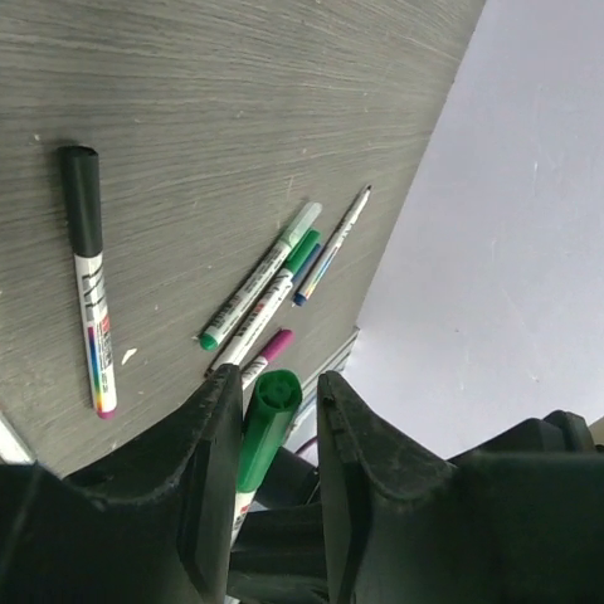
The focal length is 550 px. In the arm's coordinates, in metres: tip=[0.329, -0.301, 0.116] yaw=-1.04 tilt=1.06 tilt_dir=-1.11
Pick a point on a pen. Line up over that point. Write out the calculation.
Pen: at (79, 169)
Going straight down, the gripper lands at: (19, 243)
Error right in the image ~ 0.025 m
Error up in the image ~ 0.018 m
Image right, in the arm's axes = (cos(yaw), sin(yaw)) = (cos(-1.04), sin(-1.04)) = (0.506, -0.862)
Image up, in the arm's axes = (-sin(yaw), cos(yaw)) = (0.862, 0.506)
Move = error right * image right + error up * image up = 0.025 * (0.506, -0.862) + 0.018 * (0.862, 0.506) = (0.028, -0.012) m
New position = tip + move = (0.329, -0.301) + (0.028, -0.012) = (0.357, -0.313) m
Distance to move = sqrt(0.028**2 + (-0.012)**2) = 0.030 m
Lined up before the move (within 0.02 m)? 0.030 >= 0.02, so no
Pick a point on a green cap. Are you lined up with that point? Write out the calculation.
Green cap: at (276, 390)
Going straight down, the gripper lands at: (19, 243)
Error right in the image ~ -0.010 m (measured parallel to the ground, though from here the point appears right of the landing spot)
Error up in the image ~ 0.011 m (measured parallel to the ground, though from here the point appears below the landing spot)
Image right, in the arm's axes = (cos(yaw), sin(yaw)) = (cos(-1.04), sin(-1.04)) = (0.506, -0.862)
Image up, in the arm's axes = (-sin(yaw), cos(yaw)) = (0.862, 0.506)
Move = error right * image right + error up * image up = -0.010 * (0.506, -0.862) + 0.011 * (0.862, 0.506) = (0.004, 0.014) m
New position = tip + move = (0.329, -0.301) + (0.004, 0.014) = (0.333, -0.287) m
Distance to move = sqrt(0.004**2 + 0.014**2) = 0.015 m
Lined up (within 0.02 m)? 0.015 < 0.02, so yes
